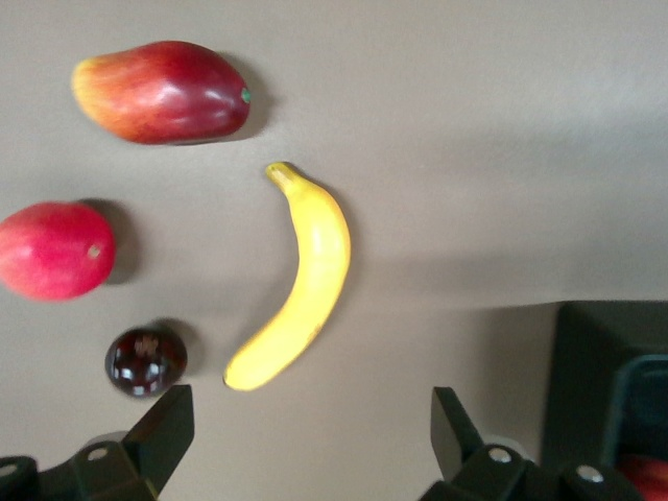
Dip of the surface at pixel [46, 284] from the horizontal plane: 27 degrees
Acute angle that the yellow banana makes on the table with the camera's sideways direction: 77 degrees
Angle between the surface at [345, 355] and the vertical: 90 degrees
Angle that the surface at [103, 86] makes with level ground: 16 degrees
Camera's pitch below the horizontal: 75 degrees
